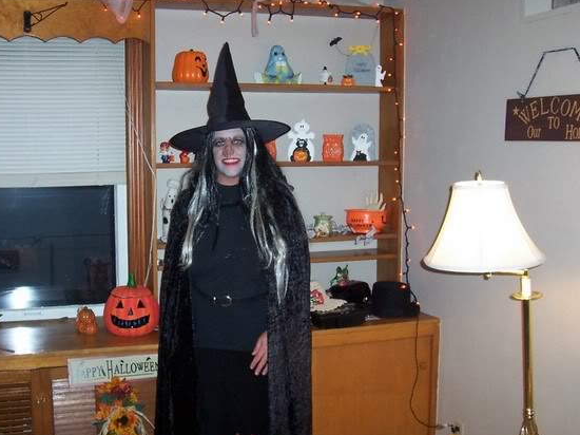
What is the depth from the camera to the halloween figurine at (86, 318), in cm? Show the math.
Opposite edges: (86, 305), (86, 334)
Actual size across the line of sight: about 12.6 cm
Size in pixels = 334 - 305 = 29 px
Focal length: about 720 px
Distance from the camera = focal length * actual size / size in pixels = 720 * 12.6 / 29 = 312.8 cm
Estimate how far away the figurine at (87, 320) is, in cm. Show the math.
Opposite edges: (86, 306), (86, 334)
Actual size across the line of sight: about 12.5 cm
Size in pixels = 334 - 306 = 28 px
Distance from the camera = focal length * actual size / size in pixels = 720 * 12.5 / 28 = 321.4 cm
